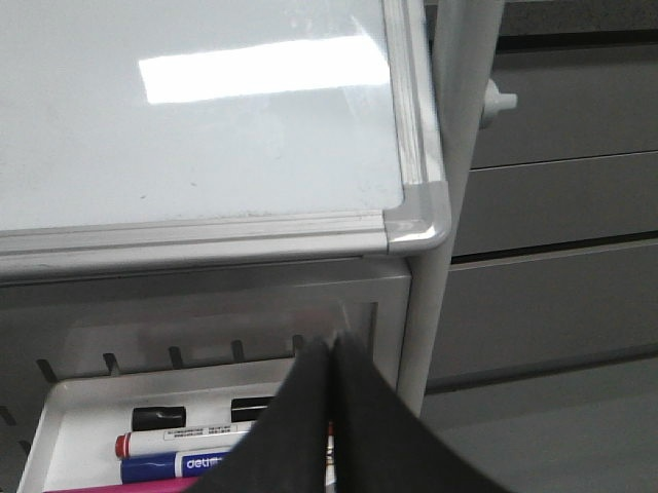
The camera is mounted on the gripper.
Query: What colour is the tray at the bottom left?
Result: The tray is white.
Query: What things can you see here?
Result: I can see a whiteboard with a metal frame, an upright post, a tray holding several markers, and a dark blurry shape at the bottom.
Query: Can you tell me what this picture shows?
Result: It shows the lower corner of a framed, glossy whiteboard beside an upright post, with a tray of markers below and a dark, out-of-focus shape in front.
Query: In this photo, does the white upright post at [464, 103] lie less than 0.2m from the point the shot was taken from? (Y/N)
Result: N
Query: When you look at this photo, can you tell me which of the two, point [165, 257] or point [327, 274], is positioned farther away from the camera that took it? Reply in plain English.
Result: That would be point [327, 274].
